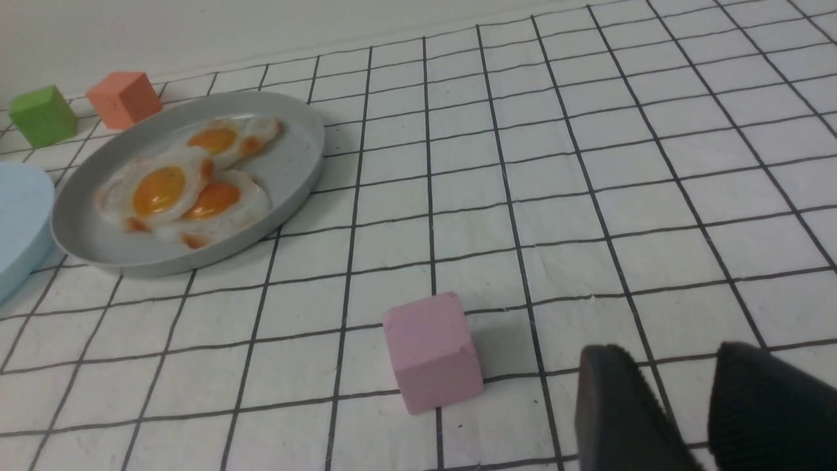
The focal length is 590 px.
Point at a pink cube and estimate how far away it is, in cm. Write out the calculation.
Location: (434, 358)
Endpoints: (417, 301), (447, 404)
Apparent size = √((447 - 417)² + (404 - 301)²) = 107 px
Actual size ≈ 4.7 cm
Depth = focal length · actual size / apparent size = 590 · 4.7 / 107 = 25.9 cm
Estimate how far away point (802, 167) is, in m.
0.330
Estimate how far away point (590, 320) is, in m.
0.281
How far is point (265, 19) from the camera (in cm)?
53.3
